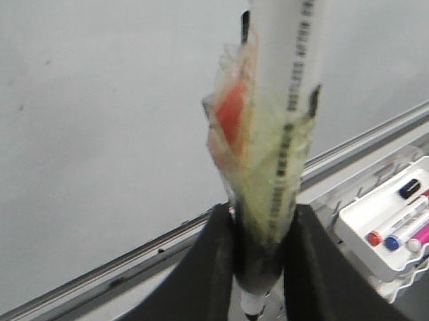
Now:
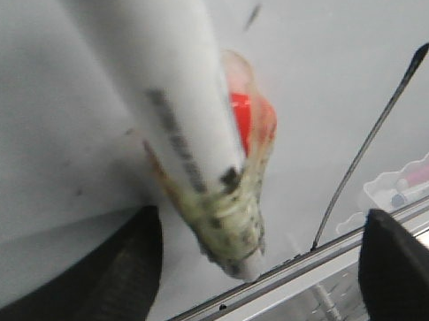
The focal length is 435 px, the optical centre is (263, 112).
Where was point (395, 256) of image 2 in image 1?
on the gripper
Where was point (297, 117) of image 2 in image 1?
[167, 60]
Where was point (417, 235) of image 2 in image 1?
[340, 209]
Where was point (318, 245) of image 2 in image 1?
hidden
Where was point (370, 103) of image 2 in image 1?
[223, 54]
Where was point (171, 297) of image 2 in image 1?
[110, 232]
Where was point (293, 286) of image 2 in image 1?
hidden
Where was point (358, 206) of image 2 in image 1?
hidden
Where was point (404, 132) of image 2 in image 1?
hidden
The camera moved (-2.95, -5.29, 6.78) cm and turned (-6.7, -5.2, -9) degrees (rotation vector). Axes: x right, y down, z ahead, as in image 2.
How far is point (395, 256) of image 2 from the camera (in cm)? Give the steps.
In image 1: it moves with the camera, so can't triangulate
Depth by eye ≈ 9.2 cm
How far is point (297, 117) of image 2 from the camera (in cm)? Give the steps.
In image 1: (167, 60)
Lens distortion: small
With the camera's turn undone = (167, 60) rotated by (6.7, 5.2, 9) degrees = (219, -3)
Shift in y = -3 - 117 = -120 px
Pixels from centre = -3 - 112 = -115 px
Depth = (focal length · move down - pixels from centre · move ahead) / shift = (435 · (-5.29) - (-115) · 6.78) / (-120) = (-2301.15 - (-779.7)) / (-120) = -1521.45 / (-120) = 12.7 cm
